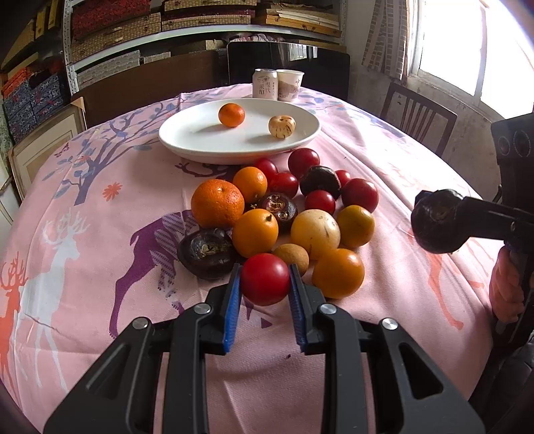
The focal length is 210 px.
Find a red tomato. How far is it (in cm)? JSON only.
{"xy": [264, 282], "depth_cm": 10.2}
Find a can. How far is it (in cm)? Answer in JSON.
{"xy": [264, 78], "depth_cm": 40.3}
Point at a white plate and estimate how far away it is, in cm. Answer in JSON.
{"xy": [193, 133], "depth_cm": 30.9}
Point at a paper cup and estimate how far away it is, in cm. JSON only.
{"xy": [290, 78], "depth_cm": 41.8}
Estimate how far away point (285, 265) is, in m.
0.11
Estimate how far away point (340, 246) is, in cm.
17.0
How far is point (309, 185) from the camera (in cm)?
19.6
